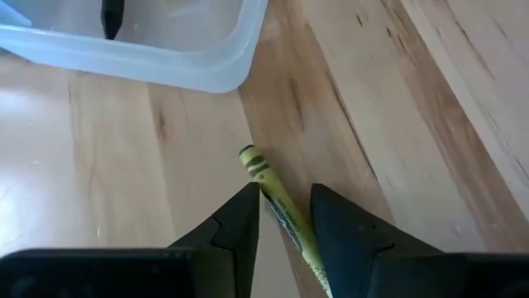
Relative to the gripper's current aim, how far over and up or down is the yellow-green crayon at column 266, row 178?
Left: 0.010 m, up: 0.009 m
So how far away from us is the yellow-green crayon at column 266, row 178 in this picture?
About 0.108 m
